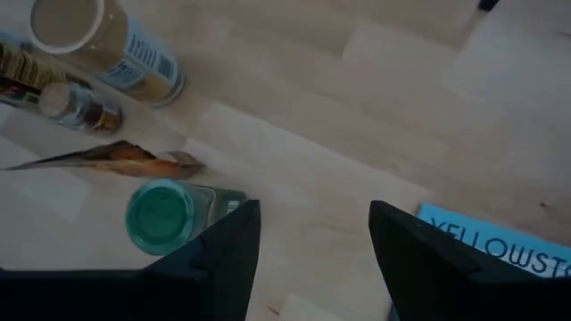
What is the fingertip distance to the blue book at 500,250 (centimeters)?
The gap is 19.9 cm.
What is the fingertip distance to the green jar at 165,214 (centimeters)?
The gap is 11.0 cm.
